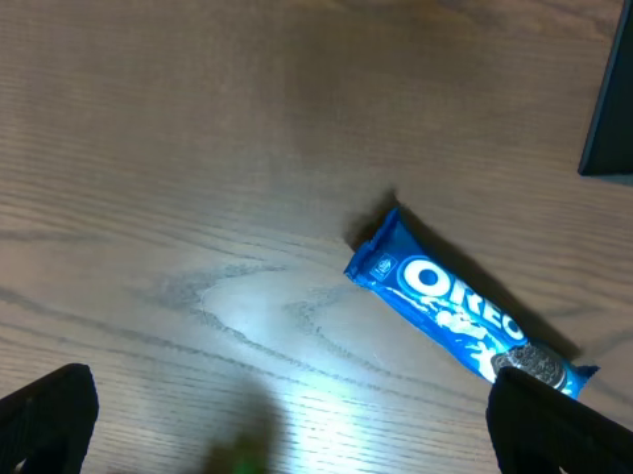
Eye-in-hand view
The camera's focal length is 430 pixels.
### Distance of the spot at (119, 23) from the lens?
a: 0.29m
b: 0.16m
a

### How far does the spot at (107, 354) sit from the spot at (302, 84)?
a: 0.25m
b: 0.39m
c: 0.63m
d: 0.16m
a

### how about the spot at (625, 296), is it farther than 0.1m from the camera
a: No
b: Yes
b

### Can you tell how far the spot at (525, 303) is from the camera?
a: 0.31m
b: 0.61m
a

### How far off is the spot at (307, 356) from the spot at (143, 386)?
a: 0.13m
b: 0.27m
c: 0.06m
a

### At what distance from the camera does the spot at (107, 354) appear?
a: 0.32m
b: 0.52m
a

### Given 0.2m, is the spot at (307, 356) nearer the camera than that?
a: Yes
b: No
b

